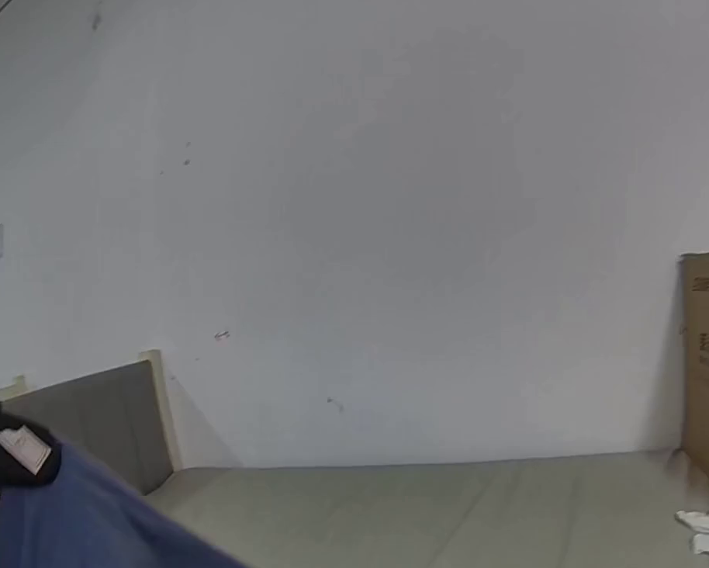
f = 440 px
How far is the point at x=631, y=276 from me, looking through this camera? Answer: 93.5 centimeters
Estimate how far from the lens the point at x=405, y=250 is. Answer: 111.9 centimeters
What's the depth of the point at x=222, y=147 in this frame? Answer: 130.9 centimeters
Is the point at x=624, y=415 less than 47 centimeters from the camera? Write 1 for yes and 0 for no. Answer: 0
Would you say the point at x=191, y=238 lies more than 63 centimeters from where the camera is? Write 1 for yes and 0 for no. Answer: 1
